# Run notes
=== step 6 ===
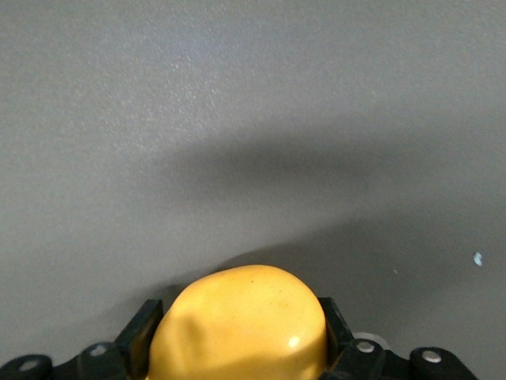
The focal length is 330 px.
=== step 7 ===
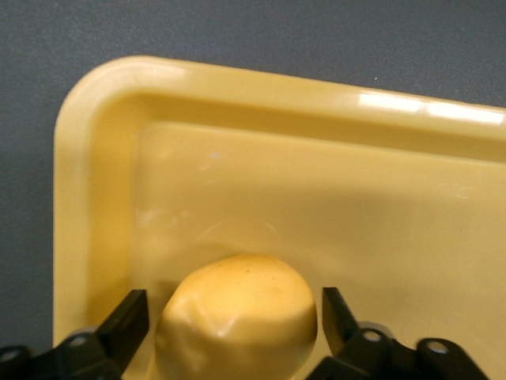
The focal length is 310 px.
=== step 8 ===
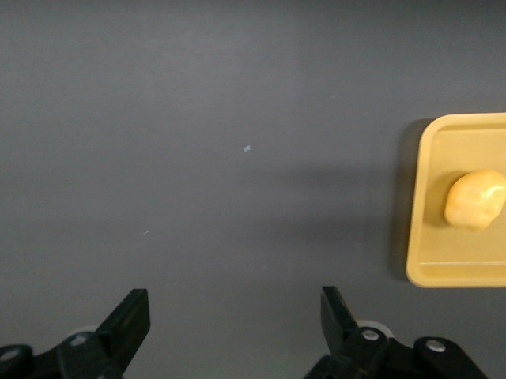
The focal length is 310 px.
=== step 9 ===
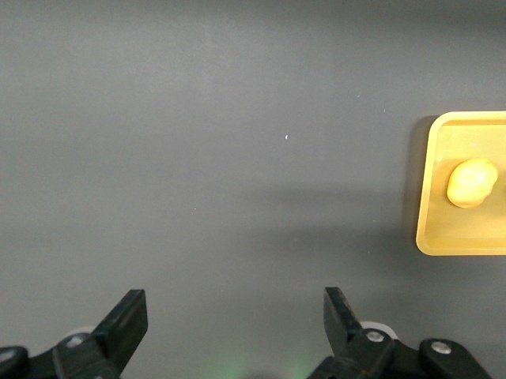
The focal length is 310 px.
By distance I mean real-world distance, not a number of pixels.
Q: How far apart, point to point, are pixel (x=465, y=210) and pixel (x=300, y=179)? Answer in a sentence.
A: The real-world distance between pixel (x=465, y=210) and pixel (x=300, y=179) is approximately 32.0 cm.
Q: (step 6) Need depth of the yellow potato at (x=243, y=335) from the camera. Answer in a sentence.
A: Relative to the camera, the yellow potato at (x=243, y=335) sits at a depth of 12.3 cm.
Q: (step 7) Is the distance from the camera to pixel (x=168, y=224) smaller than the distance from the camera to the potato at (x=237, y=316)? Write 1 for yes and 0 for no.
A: 0
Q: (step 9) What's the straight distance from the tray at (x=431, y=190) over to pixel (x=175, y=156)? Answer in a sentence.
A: A straight line from the tray at (x=431, y=190) to pixel (x=175, y=156) would be 48.0 cm long.
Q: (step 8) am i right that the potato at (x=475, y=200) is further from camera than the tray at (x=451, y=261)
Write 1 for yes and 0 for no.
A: 0
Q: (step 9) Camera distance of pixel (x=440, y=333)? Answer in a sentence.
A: The z-distance from the camera to pixel (x=440, y=333) is 65.0 cm.
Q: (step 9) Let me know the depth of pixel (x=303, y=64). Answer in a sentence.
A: In camera coordinates, pixel (x=303, y=64) has a depth of 52.1 cm.
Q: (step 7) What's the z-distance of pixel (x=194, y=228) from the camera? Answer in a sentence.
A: Measured from the camera, pixel (x=194, y=228) is 16.3 cm away.
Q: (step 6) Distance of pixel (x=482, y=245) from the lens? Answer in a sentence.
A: From where the picture was taken, pixel (x=482, y=245) is about 16.6 cm away.
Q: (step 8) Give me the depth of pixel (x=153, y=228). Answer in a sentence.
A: The distance from the camera to pixel (x=153, y=228) is 50.5 cm.
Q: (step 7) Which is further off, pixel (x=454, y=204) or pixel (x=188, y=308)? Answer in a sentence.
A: Depth comparison of pixel (x=454, y=204) and pixel (x=188, y=308): the farther is pixel (x=454, y=204).
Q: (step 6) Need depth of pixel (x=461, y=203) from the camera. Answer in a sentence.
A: Pixel (x=461, y=203) is at a depth of 16.3 cm.
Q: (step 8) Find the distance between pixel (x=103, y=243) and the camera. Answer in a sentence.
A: In camera coordinates, pixel (x=103, y=243) has a depth of 51.8 cm.
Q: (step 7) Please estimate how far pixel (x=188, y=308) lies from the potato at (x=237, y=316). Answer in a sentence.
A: The direct distance between pixel (x=188, y=308) and the potato at (x=237, y=316) works out to 2.2 cm.
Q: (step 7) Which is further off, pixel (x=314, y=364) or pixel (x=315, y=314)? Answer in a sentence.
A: Of pixel (x=314, y=364) and pixel (x=315, y=314), the more distant from the viewpoint is pixel (x=314, y=364).
